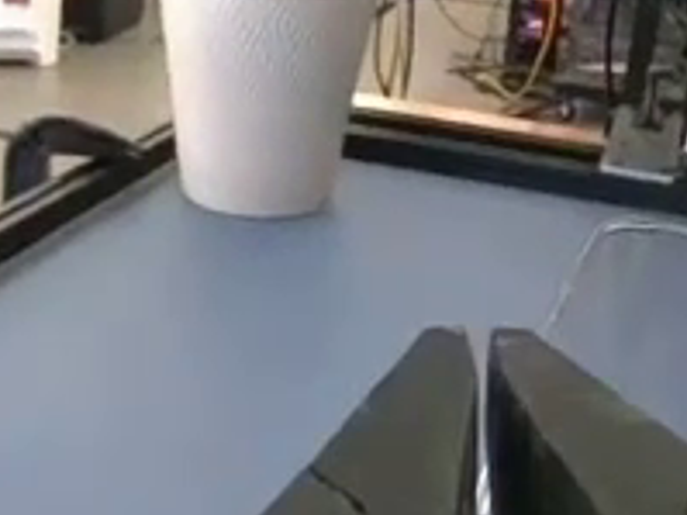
what depth is the spot at pixel (205, 70) at
Give it in meters. Digits only.
=> 0.637
How far off is the spot at pixel (529, 240) from whoever took this picture, in meters? Digits only.
=> 0.674
Who's farther from the camera here, the spot at pixel (98, 39) or the spot at pixel (236, 32)?
=> spot at pixel (98, 39)
Estimate the distance between the camera and the spot at pixel (43, 88). Give it in meters. Digits only.
=> 4.000
Measure the straight-line distance from the spot at pixel (529, 240) to the spot at pixel (126, 191). Give it in meters. Digits only.
=> 0.248
Please compare the spot at pixel (53, 495) and the spot at pixel (126, 191) and say which is nearer to the camera.
=> spot at pixel (53, 495)
Determine the distance from the spot at pixel (205, 70) to the spot at pixel (53, 495). Give it in meters. Digits only.
=> 0.303
